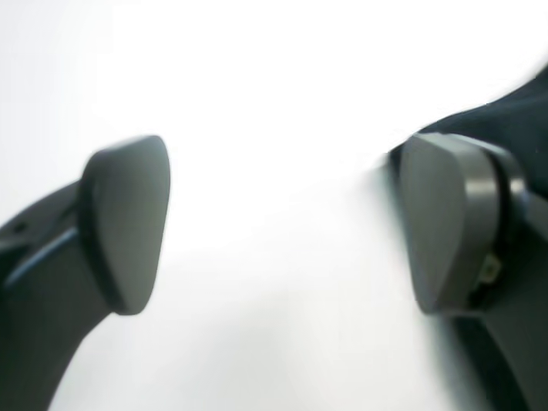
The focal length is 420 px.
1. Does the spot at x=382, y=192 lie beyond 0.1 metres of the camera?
Yep.
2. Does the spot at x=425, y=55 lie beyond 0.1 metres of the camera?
Yep.
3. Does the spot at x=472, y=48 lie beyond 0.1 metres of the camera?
Yep.
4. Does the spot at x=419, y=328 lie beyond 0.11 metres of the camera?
Yep.
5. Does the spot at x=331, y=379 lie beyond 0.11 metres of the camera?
Yep.
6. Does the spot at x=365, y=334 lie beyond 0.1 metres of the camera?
Yep.
